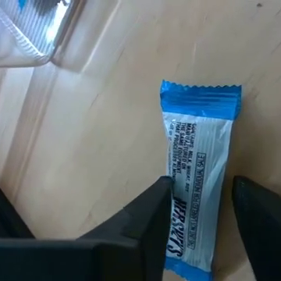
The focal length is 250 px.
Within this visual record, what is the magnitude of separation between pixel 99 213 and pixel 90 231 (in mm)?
102

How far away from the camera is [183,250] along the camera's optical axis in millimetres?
103

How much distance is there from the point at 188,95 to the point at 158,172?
4.9 centimetres

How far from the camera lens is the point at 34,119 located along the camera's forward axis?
0.185m

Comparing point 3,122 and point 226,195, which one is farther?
point 3,122

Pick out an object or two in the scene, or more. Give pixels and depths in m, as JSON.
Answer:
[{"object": "blue-and-white bar", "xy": [197, 163], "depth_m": 0.093}]

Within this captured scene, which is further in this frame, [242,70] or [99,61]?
[99,61]

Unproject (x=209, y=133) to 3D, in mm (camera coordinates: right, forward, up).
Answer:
(25, 89, 2)

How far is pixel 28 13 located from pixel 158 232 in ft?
0.508

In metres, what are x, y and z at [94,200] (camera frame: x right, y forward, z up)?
(-0.028, 0.162, -0.037)

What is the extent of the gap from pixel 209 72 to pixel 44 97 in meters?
0.113

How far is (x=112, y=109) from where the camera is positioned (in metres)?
0.139

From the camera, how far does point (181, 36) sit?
10.7cm

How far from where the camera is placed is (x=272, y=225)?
0.066m

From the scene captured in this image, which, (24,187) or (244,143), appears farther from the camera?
(24,187)

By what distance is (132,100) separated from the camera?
0.129m

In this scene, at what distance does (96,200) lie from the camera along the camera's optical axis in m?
0.161

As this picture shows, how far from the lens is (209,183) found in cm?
9.3
